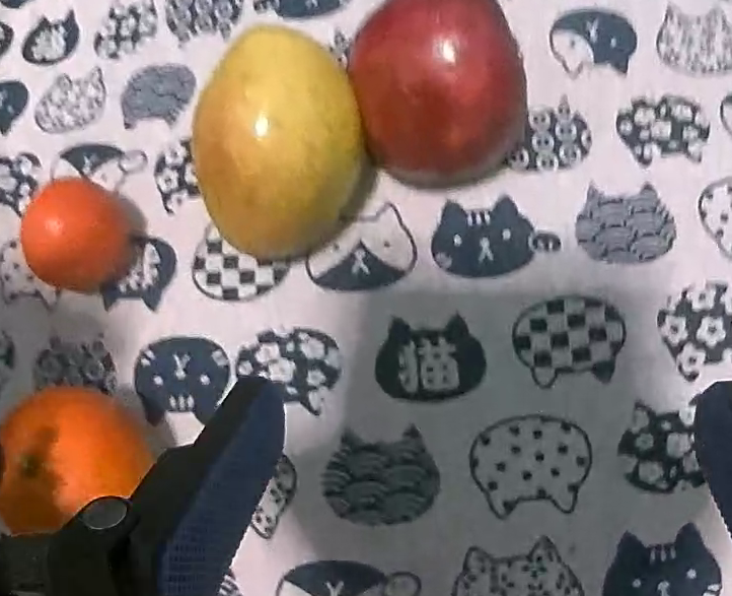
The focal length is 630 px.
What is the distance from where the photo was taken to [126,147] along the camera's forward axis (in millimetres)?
272

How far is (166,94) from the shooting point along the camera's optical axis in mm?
277

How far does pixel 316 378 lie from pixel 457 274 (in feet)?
0.214

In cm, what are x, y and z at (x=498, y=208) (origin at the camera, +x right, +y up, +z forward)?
(5.1, 3.5, 23.8)

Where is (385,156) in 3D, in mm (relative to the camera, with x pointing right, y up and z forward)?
(6, 49, 217)

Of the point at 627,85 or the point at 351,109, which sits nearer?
the point at 351,109

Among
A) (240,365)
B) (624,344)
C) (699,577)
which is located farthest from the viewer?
(240,365)

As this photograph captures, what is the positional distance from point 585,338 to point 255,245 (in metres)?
0.121

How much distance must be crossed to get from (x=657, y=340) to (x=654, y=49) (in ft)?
0.436

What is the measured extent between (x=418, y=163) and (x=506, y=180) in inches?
1.87

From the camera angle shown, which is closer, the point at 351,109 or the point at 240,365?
the point at 351,109

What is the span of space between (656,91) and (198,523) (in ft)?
0.801

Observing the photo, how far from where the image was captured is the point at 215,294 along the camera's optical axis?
0.245 metres

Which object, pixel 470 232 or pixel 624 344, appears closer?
pixel 624 344

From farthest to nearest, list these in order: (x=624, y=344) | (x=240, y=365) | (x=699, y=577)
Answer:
1. (x=240, y=365)
2. (x=624, y=344)
3. (x=699, y=577)

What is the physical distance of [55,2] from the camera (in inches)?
11.67

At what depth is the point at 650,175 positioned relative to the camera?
229 mm

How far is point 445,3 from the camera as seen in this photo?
0.190 metres

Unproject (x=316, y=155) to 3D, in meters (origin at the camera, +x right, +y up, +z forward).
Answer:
(-0.017, 0.045, 0.199)

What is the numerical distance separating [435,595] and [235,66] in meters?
0.186

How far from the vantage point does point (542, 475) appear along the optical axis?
0.201m

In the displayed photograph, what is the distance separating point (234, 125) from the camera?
0.195 meters

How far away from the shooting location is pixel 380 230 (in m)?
0.244
